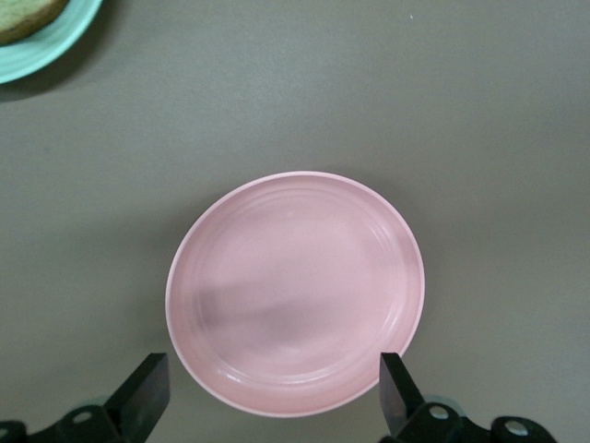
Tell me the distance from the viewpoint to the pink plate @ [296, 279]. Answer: ~29.0 cm
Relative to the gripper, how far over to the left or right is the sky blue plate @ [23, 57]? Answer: left: 15.8 cm
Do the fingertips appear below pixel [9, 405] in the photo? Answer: no
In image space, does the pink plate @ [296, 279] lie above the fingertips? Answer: yes
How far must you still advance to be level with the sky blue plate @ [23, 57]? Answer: ~6.8 cm
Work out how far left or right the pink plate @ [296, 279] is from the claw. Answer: right: 0.9 cm
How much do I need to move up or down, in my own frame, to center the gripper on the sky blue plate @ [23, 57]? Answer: up: 16.0 cm
